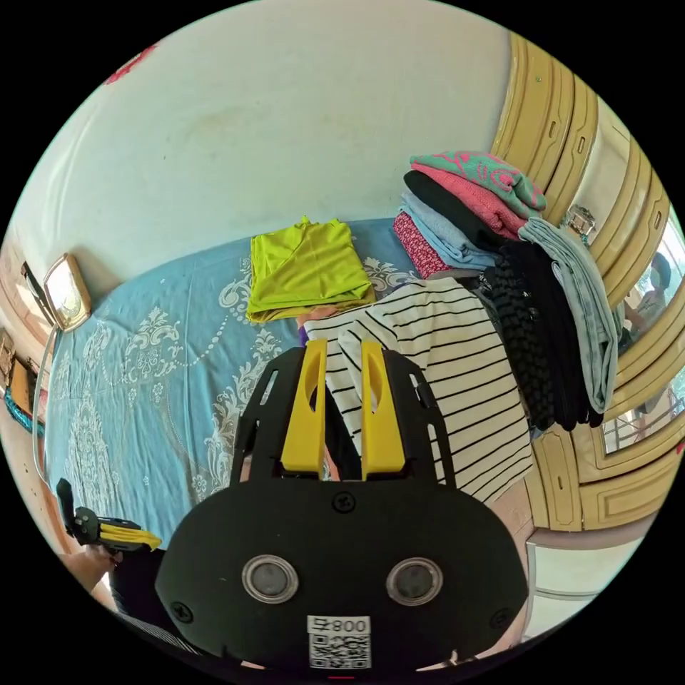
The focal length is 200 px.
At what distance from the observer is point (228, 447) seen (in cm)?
44.7

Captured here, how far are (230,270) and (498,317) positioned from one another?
1066 mm

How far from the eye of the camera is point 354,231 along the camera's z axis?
923 millimetres

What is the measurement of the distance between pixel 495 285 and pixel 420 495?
2.259 ft

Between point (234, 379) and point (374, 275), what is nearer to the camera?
point (234, 379)

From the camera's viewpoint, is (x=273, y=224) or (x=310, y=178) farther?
(x=273, y=224)

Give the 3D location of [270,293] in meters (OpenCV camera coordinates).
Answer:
(-0.233, -0.173, 0.605)

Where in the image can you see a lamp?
(65,288)

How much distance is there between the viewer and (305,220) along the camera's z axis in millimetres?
794

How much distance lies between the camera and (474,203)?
48.9 centimetres

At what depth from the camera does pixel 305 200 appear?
82.6 centimetres

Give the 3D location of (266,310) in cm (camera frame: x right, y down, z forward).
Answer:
(-25.0, -12.2, 61.8)

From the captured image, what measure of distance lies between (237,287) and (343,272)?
435 millimetres

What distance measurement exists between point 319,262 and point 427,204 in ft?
1.753

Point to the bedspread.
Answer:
(142,370)

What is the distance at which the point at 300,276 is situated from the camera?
2.127 feet

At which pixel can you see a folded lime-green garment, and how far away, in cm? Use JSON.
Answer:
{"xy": [306, 268], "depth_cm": 67.0}

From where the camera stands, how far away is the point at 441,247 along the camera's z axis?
0.664 metres

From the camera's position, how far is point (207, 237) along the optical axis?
817 millimetres

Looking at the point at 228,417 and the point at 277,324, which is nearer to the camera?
the point at 228,417
